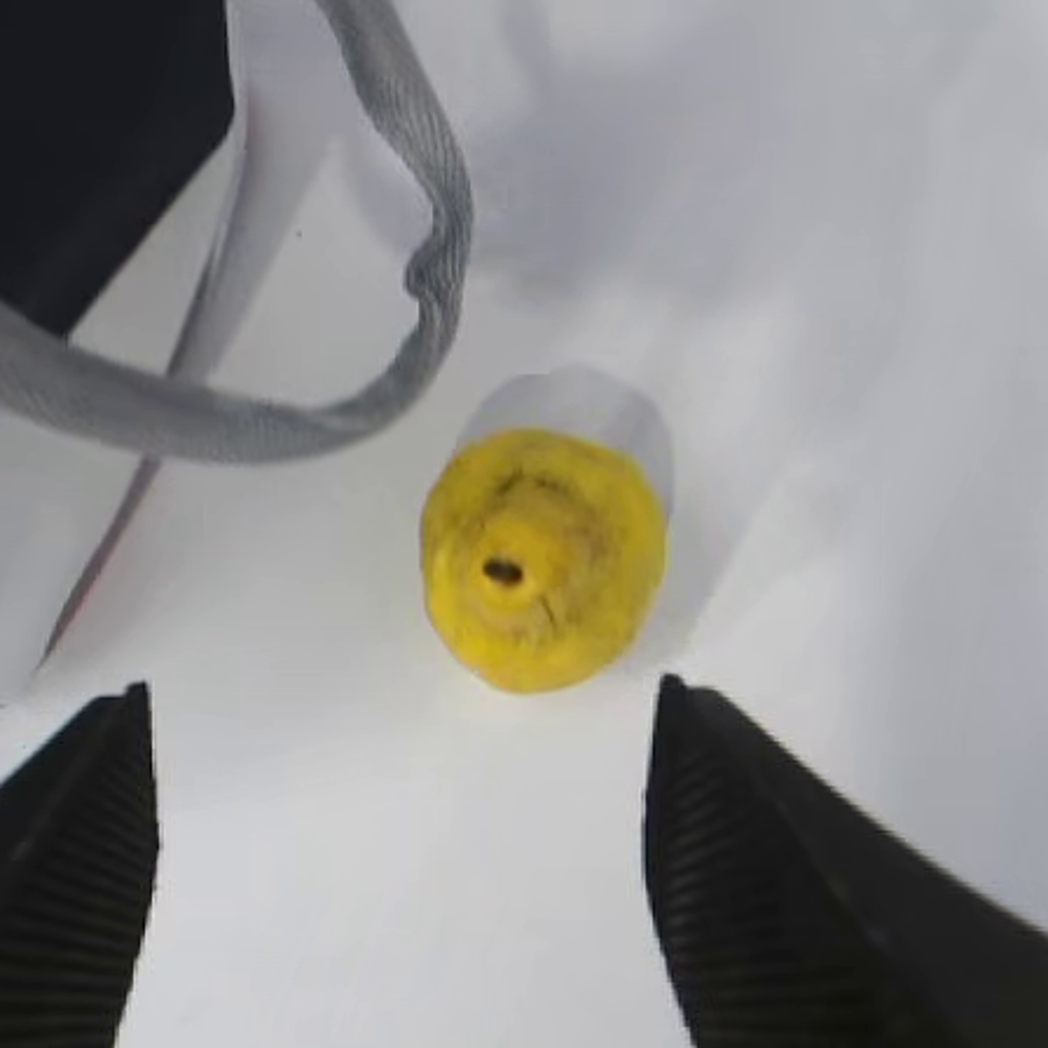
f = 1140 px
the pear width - 6.7 cm
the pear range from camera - 29.4 cm
